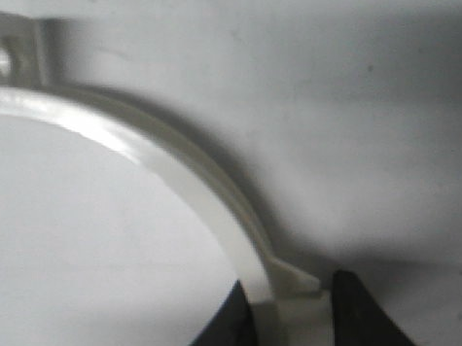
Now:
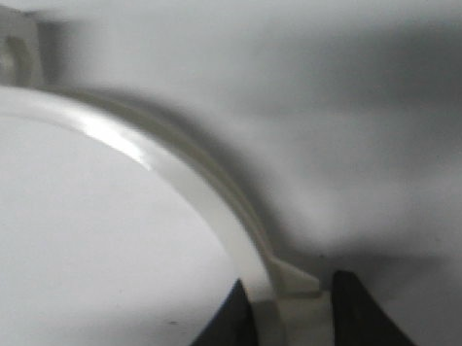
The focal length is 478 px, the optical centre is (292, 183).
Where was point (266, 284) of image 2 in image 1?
moved
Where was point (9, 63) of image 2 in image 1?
moved
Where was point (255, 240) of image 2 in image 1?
moved
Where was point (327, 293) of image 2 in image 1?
on the gripper
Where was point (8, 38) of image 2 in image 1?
moved
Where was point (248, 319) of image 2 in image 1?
on the gripper
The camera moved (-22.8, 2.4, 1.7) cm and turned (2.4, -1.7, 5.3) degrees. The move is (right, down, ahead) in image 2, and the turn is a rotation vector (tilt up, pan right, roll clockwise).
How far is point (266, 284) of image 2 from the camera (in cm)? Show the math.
Match in image 1: it moved, so can't triangulate
Depth by eye ≈ 10.4 cm
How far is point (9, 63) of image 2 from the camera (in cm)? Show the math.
Match in image 1: it moved, so can't triangulate
Depth by eye ≈ 10.9 cm
